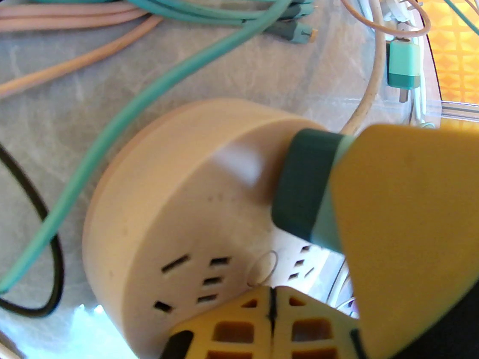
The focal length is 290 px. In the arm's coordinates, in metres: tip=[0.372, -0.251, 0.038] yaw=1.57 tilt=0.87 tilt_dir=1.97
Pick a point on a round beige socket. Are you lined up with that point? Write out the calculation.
Round beige socket: pixel (169, 195)
Spot straight below the gripper: (197, 255)
Error right in the picture: about -0.033 m
Error up in the picture: about 0.043 m
Picture right, in the arm's axes = (cos(yaw), sin(yaw)) = (cos(1.57), sin(1.57)) = (0.001, 1.000)
Picture up, in the arm's axes = (-sin(yaw), cos(yaw)) = (-1.000, 0.001)
Move = error right * picture right + error up * picture up = -0.033 * (0.001, 1.000) + 0.043 * (-1.000, 0.001) = (-0.043, -0.033) m
New position = tip + move = (0.372, -0.251) + (-0.043, -0.033) = (0.329, -0.284) m
Distance to move = sqrt((-0.043)^2 + (-0.033)^2) = 0.054 m
Lined up (within 0.02 m)? 0.054 >= 0.02, so no
